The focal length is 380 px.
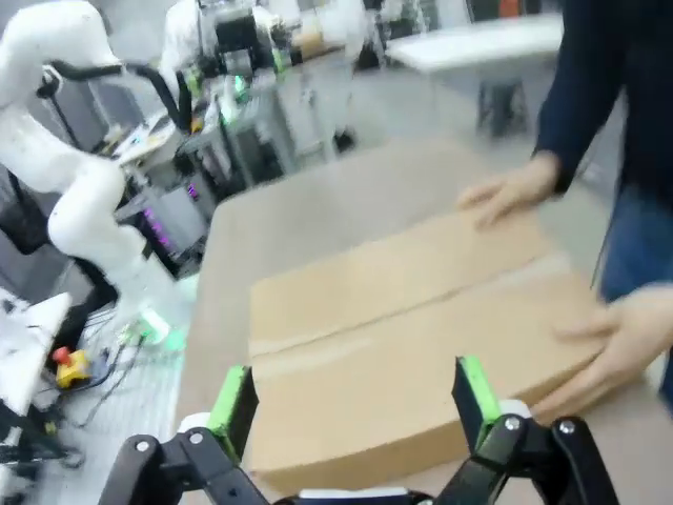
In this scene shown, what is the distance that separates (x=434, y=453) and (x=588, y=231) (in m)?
1.705

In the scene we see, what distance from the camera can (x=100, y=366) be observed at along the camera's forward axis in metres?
0.755

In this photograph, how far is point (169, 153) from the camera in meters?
2.112

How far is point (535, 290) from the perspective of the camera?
0.335 m

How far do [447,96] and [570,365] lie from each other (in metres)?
3.367

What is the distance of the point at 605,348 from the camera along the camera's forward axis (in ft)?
0.857

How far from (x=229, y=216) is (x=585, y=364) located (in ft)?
2.467

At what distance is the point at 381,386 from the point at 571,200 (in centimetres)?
192.0

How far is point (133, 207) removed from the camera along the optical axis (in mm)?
2175

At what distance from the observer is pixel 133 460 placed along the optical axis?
0.311 feet

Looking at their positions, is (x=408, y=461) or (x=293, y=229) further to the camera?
(x=293, y=229)

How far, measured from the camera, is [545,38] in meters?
1.322

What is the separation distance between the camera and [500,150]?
2258 millimetres

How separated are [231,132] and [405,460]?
1933 mm

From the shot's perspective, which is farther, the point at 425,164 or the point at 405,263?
the point at 425,164

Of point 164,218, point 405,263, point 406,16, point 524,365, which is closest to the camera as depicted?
point 524,365

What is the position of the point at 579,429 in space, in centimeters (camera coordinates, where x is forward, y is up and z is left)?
(9.1, -5.2, -7.4)

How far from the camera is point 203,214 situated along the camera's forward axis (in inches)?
91.44

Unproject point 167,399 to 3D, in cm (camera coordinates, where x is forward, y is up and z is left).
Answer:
(65.9, -27.2, 33.1)

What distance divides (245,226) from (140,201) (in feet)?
5.823

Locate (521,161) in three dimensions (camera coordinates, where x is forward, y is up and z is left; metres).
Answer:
(2.112, 0.609, -1.135)

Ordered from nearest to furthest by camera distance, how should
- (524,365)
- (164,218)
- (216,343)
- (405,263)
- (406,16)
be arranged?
1. (524,365)
2. (405,263)
3. (216,343)
4. (164,218)
5. (406,16)

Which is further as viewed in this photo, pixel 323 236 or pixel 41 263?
pixel 41 263
